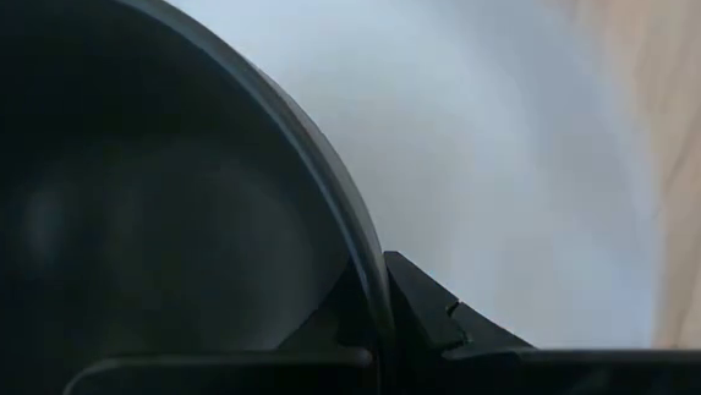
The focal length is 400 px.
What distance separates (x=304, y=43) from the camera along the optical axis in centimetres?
15.2

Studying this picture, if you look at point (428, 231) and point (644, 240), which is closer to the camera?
point (644, 240)

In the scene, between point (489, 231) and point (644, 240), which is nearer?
point (644, 240)

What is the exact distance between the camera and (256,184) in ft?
0.42

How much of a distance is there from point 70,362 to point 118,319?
20mm

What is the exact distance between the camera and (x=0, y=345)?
125 mm

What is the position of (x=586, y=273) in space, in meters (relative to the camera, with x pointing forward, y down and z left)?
(0.133, 0.025, -0.078)

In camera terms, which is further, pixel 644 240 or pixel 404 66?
pixel 404 66

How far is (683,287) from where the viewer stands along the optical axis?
0.14 metres

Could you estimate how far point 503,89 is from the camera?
0.14 meters

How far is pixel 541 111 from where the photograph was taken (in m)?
0.14

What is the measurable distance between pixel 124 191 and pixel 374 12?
0.11 metres

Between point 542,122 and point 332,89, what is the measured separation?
75 millimetres

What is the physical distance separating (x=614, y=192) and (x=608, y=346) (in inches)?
1.94

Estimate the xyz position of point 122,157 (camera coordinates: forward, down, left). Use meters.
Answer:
(0.128, -0.013, 0.075)

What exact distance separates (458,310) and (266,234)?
7.6 cm

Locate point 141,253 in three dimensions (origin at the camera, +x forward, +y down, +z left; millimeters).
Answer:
(134, 19, 72)

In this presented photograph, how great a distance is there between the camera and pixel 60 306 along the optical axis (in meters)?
0.13

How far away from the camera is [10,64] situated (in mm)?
104

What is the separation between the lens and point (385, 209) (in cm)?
15.0

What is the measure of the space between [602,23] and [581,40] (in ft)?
0.04
